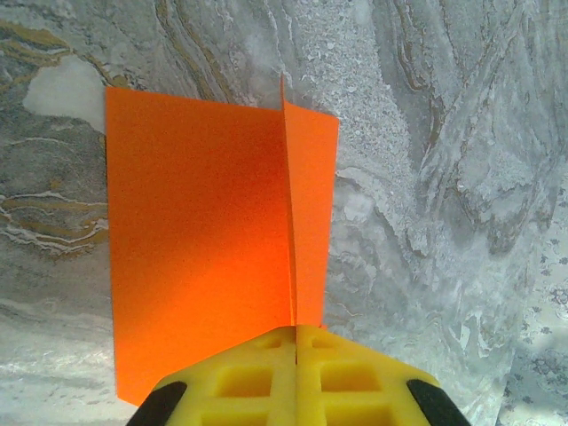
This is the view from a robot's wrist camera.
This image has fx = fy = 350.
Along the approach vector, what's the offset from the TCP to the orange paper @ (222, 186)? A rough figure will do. Roughly 0.04 meters.
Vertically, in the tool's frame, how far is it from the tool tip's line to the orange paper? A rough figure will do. Up 0.03 meters.
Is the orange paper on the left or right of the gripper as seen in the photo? Left.
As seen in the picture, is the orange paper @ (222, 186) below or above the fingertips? Above.
